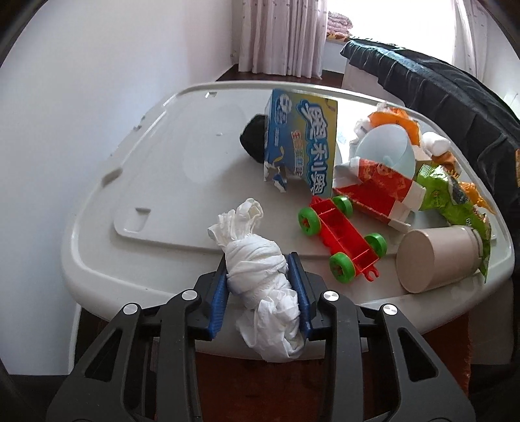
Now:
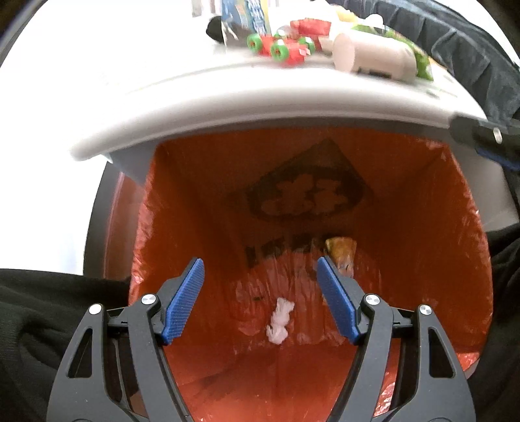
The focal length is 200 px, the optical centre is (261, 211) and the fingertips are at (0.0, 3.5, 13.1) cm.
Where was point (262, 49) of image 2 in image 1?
[317, 234]
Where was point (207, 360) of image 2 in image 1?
out of view
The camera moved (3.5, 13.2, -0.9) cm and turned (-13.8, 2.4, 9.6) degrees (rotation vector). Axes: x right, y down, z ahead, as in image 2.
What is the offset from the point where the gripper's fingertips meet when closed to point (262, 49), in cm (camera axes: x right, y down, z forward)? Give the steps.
Same point in image 1: (317, 234)
Lens distortion: too large to triangulate
Estimated depth ≈ 14.7 cm
Right of the camera ≈ 0.1 cm
Down from the camera ≈ -15.9 cm
Offset = (right, down, depth) - fingertips = (0.1, -15.9, 14.7) - (0.0, 3.5, 13.1) = (0.1, -19.4, 1.6) cm
Between the fingers? no
